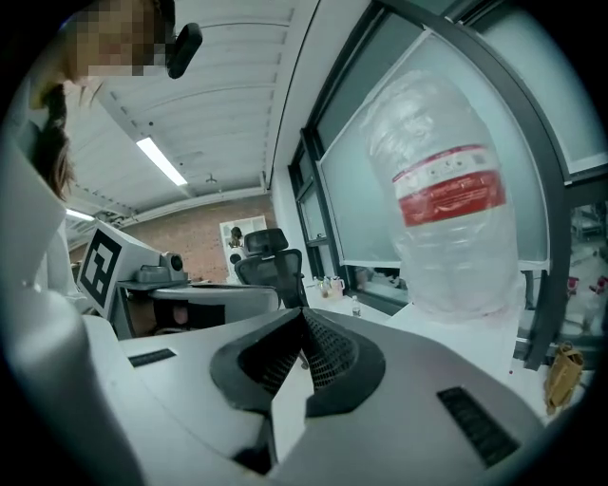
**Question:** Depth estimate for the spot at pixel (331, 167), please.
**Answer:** 1.43 m

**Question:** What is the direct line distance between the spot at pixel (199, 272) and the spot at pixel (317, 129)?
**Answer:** 3.74 m

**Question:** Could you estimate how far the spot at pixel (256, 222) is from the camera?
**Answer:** 3.18 m

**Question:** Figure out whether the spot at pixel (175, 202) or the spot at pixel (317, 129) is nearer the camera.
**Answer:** The spot at pixel (317, 129)

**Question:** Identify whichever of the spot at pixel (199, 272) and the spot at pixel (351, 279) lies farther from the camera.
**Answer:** The spot at pixel (199, 272)

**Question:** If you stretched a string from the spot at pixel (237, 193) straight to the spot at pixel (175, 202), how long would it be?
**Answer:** 1.56 m

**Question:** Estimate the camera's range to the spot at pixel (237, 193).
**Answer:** 3.07 m

